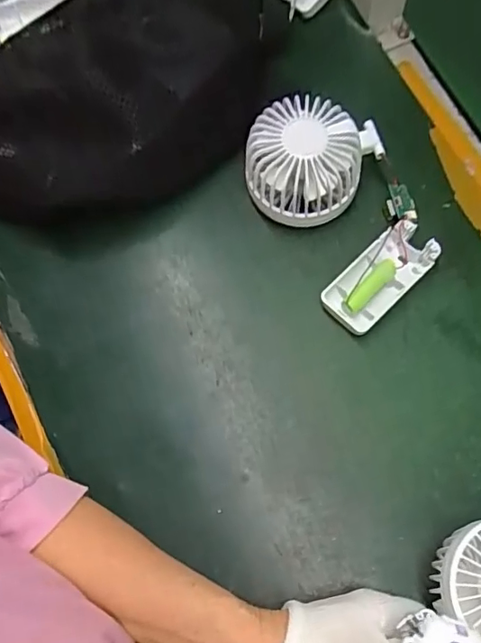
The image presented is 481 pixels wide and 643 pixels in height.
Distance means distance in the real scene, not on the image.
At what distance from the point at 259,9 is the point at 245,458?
0.361 m

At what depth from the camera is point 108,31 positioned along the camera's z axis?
43.0cm

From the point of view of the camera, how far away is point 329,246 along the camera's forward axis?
43.0 centimetres

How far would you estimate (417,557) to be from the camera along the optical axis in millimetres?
321

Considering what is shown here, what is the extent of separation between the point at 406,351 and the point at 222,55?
0.263 metres

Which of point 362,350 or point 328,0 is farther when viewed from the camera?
point 328,0

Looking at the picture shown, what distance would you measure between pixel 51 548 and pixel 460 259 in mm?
363

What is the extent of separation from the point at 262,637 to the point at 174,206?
33.4 cm

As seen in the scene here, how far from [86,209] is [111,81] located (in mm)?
86

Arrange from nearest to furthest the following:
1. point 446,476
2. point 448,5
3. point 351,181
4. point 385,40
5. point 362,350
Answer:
point 446,476 → point 362,350 → point 351,181 → point 385,40 → point 448,5

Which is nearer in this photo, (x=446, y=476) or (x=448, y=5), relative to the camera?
(x=446, y=476)

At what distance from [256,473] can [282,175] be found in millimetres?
218

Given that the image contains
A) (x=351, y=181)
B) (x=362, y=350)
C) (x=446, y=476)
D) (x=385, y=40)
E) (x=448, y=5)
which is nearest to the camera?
(x=446, y=476)

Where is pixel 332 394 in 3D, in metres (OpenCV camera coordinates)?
(0.070, 0.057, 0.379)

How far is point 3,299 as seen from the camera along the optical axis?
0.439 meters

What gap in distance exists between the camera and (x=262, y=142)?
0.430m

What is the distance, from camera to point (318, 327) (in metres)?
0.405

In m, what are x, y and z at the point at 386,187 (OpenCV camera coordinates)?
(0.117, -0.096, 0.439)

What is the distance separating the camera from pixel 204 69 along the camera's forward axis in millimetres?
452

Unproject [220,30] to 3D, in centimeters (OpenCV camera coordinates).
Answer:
(-1.1, -20.4, 46.5)

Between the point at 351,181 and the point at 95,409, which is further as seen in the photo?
the point at 351,181

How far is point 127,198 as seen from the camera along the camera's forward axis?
0.447 meters

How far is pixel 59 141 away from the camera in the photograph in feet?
1.393
